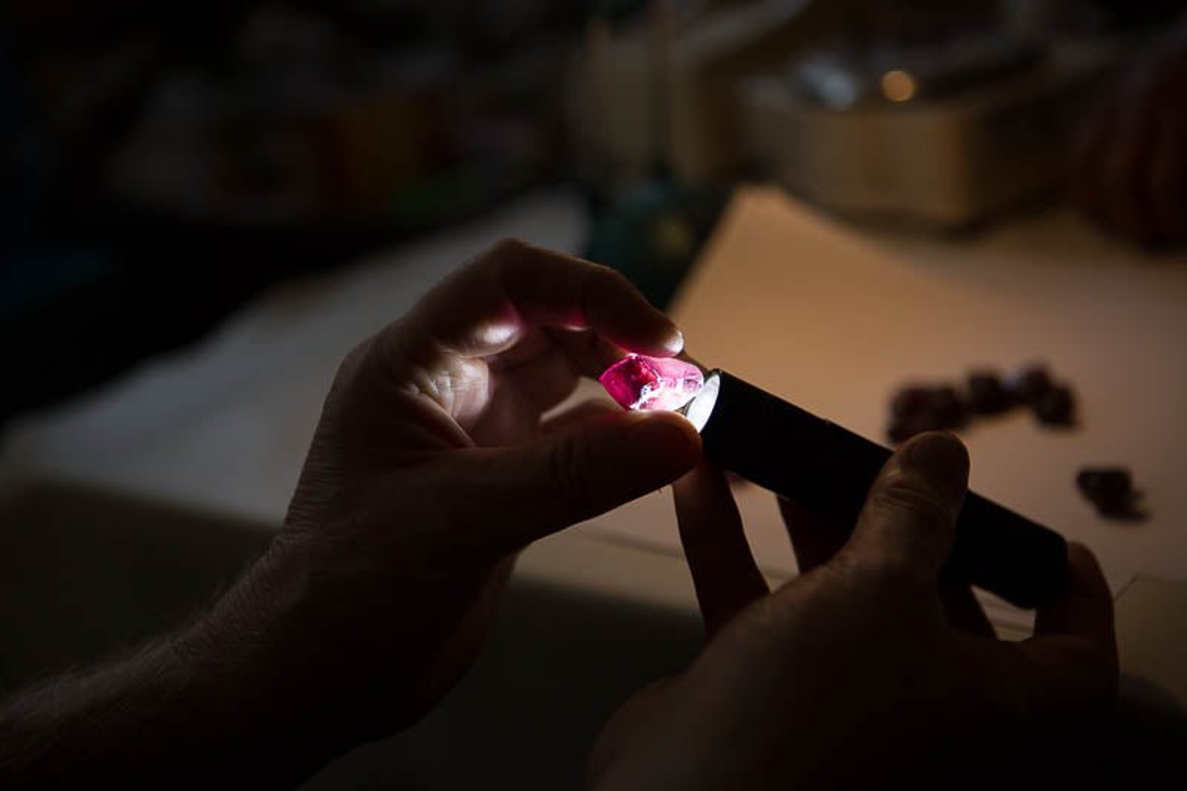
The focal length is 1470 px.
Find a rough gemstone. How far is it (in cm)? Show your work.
Position in the image: (652, 383)
Opposite edges: (598, 380), (704, 383)
Apparent span = sqrt((704 - 598)^2 + (383 - 380)^2) = 106 px
Physical span ≈ 3.0 cm
Depth = focal length * physical span / apparent span = 1470 * 3.0 / 106 = 41.6 cm
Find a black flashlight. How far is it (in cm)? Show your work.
Position in the image: (849, 477)
Opposite edges: (689, 402), (1060, 581)
Apparent span = sqrt((1060 - 689)^2 + (581 - 402)^2) = 412 px
Physical span ≈ 11.1 cm
Depth = focal length * physical span / apparent span = 1470 * 11.1 / 412 = 39.6 cm
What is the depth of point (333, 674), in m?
0.401
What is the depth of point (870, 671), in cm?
35.0
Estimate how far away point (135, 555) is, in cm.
52.8
